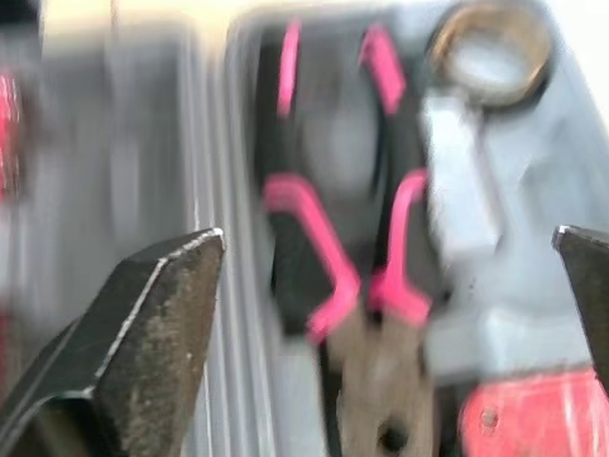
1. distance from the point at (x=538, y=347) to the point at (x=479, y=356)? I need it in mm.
16mm.
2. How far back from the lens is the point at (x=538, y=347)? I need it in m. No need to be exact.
0.13m.
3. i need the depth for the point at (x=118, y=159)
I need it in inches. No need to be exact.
7in.
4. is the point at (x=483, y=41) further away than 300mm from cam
No.
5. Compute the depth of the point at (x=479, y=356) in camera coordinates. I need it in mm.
134mm.
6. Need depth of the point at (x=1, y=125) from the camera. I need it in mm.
170mm.
